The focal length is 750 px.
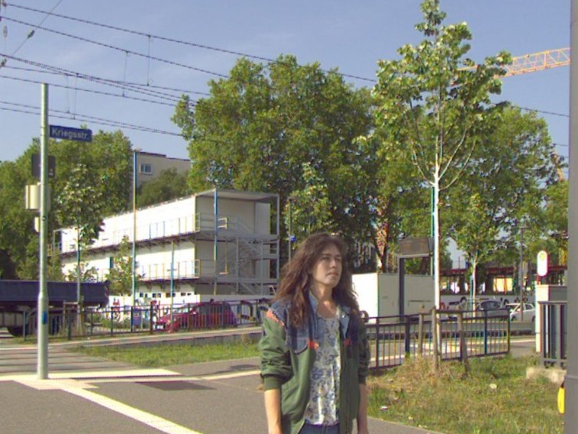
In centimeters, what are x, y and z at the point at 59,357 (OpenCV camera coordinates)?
(-503, 295, 1607)

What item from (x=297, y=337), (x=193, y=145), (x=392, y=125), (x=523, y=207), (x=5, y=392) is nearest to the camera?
(x=297, y=337)

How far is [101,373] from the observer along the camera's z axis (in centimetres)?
1258

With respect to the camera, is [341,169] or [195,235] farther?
[341,169]

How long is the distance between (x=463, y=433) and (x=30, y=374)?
23.6ft

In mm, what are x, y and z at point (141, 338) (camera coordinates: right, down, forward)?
(-4176, 3301, 20855)

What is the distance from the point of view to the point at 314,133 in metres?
67.5

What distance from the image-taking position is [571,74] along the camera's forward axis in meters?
3.61

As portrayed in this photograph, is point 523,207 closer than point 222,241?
No

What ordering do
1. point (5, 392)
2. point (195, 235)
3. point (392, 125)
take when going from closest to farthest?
1. point (5, 392)
2. point (392, 125)
3. point (195, 235)

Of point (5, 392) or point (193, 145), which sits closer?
point (5, 392)

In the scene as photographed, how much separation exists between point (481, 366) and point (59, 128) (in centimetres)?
791

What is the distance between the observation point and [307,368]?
3.24 meters

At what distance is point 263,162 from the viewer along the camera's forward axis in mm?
61800

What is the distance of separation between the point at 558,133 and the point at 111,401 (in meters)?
7.14

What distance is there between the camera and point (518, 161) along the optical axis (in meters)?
65.4

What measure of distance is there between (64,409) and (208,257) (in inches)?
1684

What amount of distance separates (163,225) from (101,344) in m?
34.6

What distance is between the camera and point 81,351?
59.6ft

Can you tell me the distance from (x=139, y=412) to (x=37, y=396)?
167 cm

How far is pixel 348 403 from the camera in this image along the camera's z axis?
3.36 metres

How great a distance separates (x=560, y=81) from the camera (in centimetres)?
368

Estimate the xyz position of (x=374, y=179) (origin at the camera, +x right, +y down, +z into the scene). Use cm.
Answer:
(818, -337, 7388)
